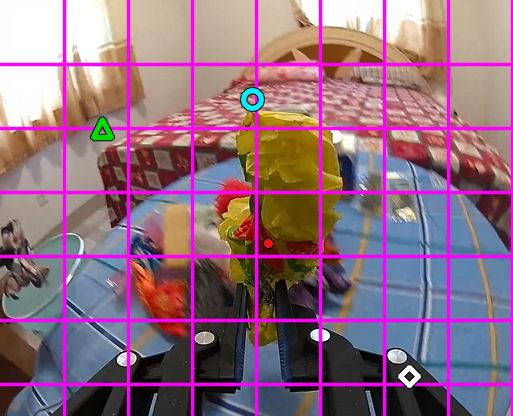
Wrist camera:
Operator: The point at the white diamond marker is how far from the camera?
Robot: 0.046 m
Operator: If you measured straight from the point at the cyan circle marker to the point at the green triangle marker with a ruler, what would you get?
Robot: 1.318 m
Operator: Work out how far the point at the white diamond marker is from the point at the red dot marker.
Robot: 0.067 m
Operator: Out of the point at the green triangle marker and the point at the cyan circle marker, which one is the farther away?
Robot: the point at the green triangle marker
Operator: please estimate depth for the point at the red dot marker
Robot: 0.094 m
